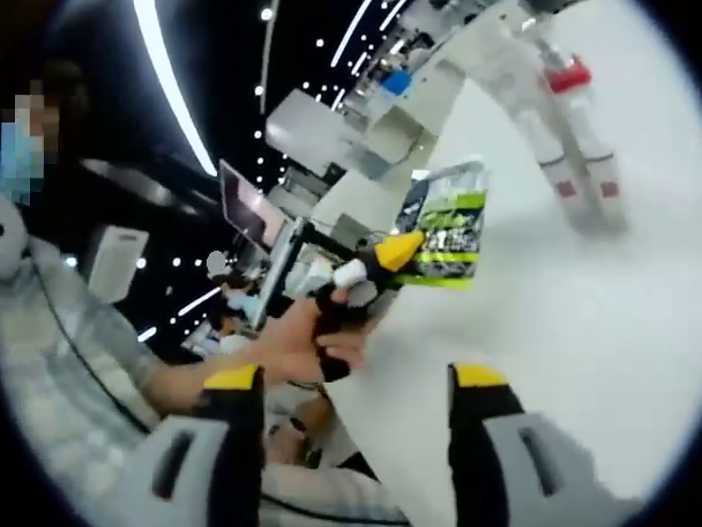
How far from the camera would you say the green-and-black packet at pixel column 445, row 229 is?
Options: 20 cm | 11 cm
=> 20 cm
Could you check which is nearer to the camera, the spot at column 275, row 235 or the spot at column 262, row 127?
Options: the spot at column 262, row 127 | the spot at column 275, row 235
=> the spot at column 275, row 235
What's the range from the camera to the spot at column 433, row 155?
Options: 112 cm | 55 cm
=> 55 cm
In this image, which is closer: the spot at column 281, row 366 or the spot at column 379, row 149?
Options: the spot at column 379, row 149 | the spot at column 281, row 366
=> the spot at column 281, row 366
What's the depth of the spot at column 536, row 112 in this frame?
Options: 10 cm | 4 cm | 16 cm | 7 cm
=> 10 cm
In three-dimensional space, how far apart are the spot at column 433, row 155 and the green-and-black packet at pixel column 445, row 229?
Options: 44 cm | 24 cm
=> 44 cm
